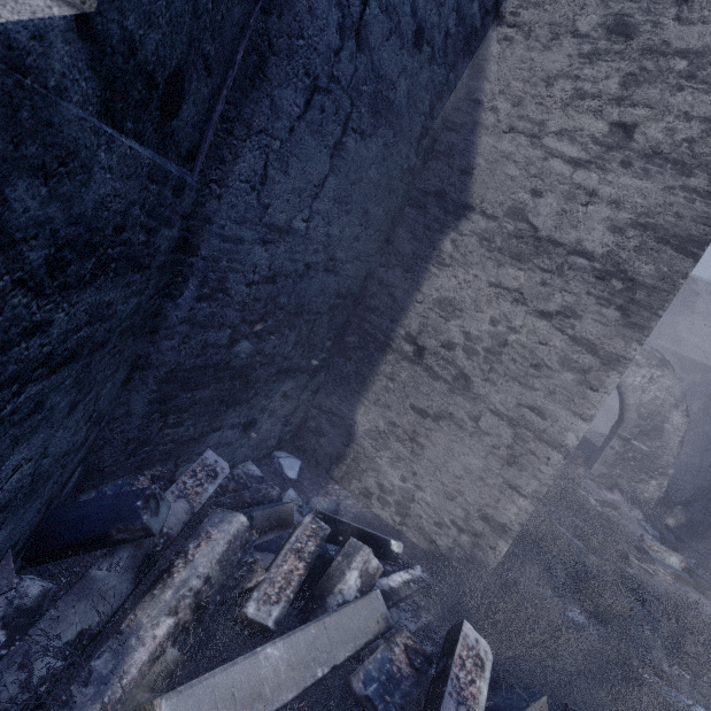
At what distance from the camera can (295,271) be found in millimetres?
2831

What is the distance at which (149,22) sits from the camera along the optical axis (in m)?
0.88

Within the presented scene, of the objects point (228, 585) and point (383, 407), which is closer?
point (228, 585)

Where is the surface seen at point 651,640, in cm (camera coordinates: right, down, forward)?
(311, 299, 386)

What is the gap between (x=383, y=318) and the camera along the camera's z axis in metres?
3.98

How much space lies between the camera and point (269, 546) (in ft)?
9.08

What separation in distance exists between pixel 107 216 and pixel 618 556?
712cm

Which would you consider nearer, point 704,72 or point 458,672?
point 458,672

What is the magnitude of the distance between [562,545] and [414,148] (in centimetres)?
494

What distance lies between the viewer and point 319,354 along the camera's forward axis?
12.7ft

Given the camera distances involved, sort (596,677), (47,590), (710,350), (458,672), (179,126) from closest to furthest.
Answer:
(179,126), (47,590), (458,672), (596,677), (710,350)

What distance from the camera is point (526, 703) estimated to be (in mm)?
2253

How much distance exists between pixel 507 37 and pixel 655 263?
2.52m

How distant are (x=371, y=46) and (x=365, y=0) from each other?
0.24 metres

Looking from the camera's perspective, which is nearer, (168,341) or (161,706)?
(161,706)

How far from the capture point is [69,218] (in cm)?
87

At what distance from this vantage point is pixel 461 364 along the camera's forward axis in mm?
3667

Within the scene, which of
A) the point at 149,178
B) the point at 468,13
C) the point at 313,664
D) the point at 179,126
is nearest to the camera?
the point at 149,178

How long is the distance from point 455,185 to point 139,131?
323 cm

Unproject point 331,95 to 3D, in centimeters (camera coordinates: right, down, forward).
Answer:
(-15, -160, 226)

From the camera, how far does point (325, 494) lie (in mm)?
3934

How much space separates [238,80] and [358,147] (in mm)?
1192

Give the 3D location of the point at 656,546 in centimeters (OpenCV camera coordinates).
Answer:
(570, 361, 697)
